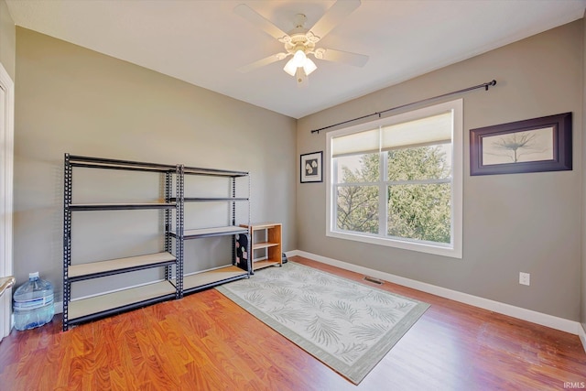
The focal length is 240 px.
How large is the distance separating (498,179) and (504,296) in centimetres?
114

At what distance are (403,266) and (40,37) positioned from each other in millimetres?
4469

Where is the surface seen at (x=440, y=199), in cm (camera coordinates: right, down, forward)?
(175, 4, 280)

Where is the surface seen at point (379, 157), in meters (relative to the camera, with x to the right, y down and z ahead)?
(1.22, -0.54, 3.35)

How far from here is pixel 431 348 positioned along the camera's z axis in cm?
177

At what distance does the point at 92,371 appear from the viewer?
1522 mm

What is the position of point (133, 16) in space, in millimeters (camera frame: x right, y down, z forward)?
(-1322, -1478, 1962)

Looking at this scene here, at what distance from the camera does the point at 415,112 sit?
2910 mm

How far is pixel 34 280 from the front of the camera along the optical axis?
2.06 meters

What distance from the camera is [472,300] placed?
2.47 metres

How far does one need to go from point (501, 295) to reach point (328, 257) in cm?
217

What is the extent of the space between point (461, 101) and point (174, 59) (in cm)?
313

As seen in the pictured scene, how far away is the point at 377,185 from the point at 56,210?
3637 millimetres

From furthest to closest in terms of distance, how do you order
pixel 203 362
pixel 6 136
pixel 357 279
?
1. pixel 357 279
2. pixel 6 136
3. pixel 203 362

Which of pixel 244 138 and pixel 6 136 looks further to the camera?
pixel 244 138

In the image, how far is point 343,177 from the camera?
3854 millimetres

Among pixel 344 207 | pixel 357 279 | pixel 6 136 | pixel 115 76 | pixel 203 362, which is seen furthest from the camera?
pixel 344 207

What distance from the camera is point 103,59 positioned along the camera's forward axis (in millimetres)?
2490

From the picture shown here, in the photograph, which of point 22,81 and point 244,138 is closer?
point 22,81

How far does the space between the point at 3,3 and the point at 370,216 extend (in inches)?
163

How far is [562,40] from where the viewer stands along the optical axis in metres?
2.01

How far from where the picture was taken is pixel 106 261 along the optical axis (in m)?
2.44

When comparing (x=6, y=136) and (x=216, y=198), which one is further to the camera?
(x=216, y=198)
